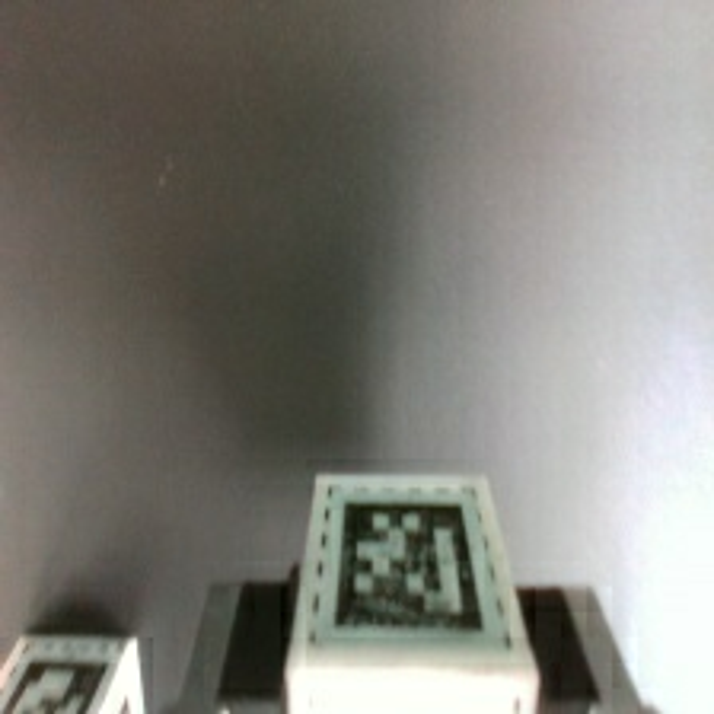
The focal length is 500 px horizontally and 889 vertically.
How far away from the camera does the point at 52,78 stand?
0.336 ft

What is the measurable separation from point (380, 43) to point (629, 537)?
8.4 cm

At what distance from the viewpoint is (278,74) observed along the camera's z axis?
10.1cm

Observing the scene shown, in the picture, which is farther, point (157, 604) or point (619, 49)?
point (157, 604)

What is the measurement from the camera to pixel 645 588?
0.120 metres

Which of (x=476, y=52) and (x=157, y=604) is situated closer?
(x=476, y=52)

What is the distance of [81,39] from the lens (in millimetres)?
101

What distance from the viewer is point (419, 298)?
108 millimetres

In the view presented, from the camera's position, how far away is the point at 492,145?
0.102 meters

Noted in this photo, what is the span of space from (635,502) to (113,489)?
4.78 inches

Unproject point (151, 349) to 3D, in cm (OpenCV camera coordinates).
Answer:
(-4.7, 0.0, 11.3)

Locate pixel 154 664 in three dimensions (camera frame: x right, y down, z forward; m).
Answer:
(-0.053, 0.045, 0.128)

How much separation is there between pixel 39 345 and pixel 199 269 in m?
0.039

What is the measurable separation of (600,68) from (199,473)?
9.9cm

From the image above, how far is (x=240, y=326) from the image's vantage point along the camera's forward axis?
0.364 ft

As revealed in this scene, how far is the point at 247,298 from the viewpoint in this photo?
0.110 metres

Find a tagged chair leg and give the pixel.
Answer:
(406, 575)
